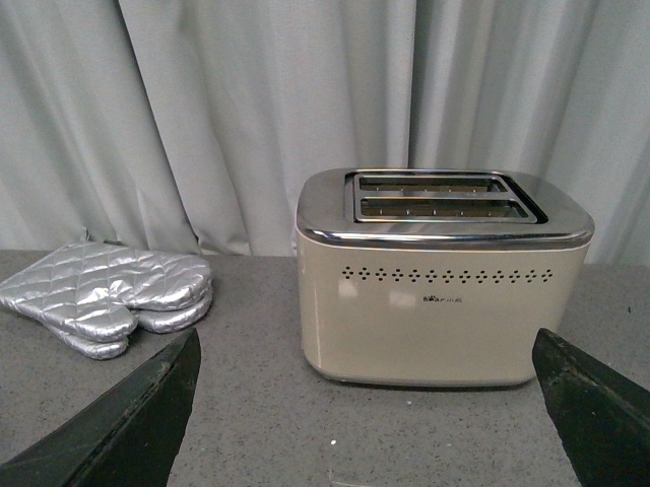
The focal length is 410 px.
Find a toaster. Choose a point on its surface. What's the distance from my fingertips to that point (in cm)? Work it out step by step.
Where the fingertips would meet: at (357, 339), depth: about 10.0 cm
Toaster: at (434, 273), depth: about 32.1 cm
Ahead = object depth - fingertip depth = 32.1 - 10.0 = 22.1 cm
Right of the fingertips: about 7.8 cm
Down from the fingertips: about -0.3 cm
Straight-line distance = sqrt(ahead^2 + right^2 + down^2) = sqrt(22.1^2 + 7.8^2 + (-0.3)^2) = 23.4 cm
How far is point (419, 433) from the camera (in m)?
0.363
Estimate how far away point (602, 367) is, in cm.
8.2
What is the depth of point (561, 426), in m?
0.089
